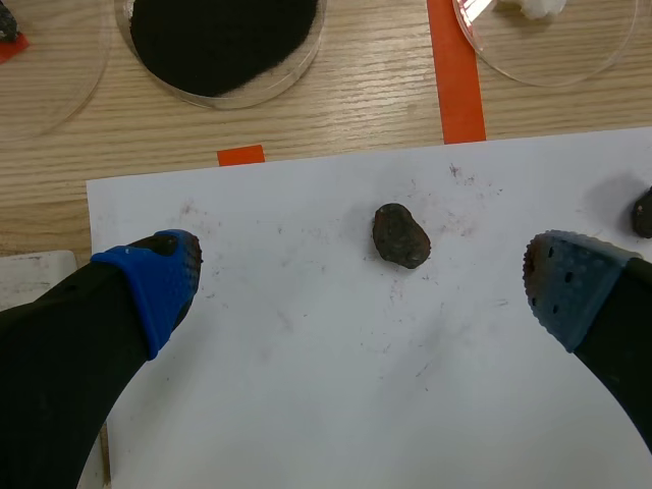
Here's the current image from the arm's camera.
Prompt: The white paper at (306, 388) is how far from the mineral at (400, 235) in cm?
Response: 8 centimeters

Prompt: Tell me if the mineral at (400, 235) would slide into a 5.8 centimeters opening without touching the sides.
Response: Yep

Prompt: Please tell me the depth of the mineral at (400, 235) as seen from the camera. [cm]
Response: 15 centimeters

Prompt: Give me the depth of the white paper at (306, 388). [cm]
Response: 18 centimeters

